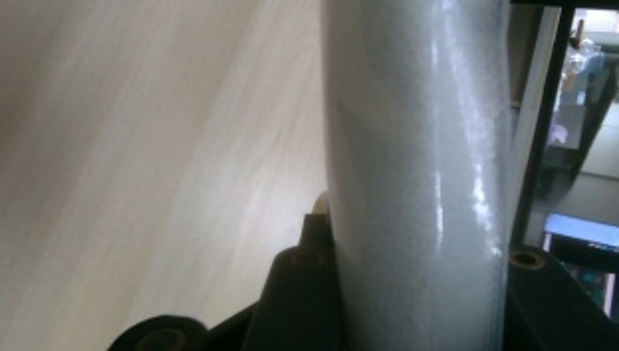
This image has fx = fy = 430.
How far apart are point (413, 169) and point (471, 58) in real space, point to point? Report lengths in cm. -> 1.8 cm
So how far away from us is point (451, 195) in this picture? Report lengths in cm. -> 6.1 cm
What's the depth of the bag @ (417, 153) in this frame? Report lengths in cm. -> 6.1 cm
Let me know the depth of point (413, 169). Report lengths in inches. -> 2.4 in
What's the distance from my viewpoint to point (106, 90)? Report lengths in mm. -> 184 mm
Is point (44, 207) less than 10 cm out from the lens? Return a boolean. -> false
